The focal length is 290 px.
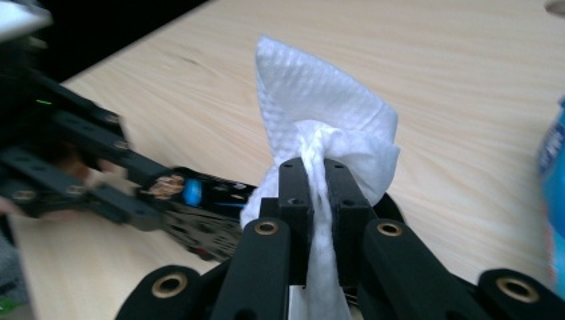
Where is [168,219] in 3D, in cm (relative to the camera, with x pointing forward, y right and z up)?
(16.6, -6.5, -3.4)

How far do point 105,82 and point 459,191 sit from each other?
482mm

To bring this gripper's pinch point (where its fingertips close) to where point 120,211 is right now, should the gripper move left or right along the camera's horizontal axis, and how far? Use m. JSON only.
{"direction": "left", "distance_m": 0.098}

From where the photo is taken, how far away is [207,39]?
18.12 inches

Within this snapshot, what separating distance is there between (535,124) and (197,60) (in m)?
0.384

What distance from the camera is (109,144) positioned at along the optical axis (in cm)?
18.0

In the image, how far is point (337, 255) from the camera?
7.7 centimetres

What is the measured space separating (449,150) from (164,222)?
19.8 centimetres

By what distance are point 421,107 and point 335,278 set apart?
0.690ft

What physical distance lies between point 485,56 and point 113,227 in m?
0.362

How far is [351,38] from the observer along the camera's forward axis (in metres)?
0.352

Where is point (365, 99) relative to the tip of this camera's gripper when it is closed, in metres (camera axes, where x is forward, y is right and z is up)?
(0.005, 0.025, 0.031)

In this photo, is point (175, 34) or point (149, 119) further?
point (175, 34)

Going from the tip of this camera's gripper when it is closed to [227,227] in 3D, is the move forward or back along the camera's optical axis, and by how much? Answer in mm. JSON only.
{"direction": "forward", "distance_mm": 30}

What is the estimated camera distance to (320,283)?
0.250ft

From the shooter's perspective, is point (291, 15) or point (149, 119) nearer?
point (149, 119)

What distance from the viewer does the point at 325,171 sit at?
9.7cm

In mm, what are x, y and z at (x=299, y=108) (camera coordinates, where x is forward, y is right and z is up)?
(121, 7, 21)

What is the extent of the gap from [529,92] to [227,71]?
0.307 meters

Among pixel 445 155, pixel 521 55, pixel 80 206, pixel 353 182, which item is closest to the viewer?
pixel 353 182

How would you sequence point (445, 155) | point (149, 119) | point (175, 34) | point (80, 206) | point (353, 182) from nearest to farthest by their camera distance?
point (353, 182) → point (80, 206) → point (445, 155) → point (149, 119) → point (175, 34)

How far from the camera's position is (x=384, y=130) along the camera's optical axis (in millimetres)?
122

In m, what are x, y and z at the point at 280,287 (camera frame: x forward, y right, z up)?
(0.050, 0.000, -0.022)

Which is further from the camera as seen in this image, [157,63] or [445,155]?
[157,63]

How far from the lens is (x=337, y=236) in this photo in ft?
0.248

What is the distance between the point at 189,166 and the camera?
26.3 cm

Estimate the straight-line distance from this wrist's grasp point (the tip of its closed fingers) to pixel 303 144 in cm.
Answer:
1.2
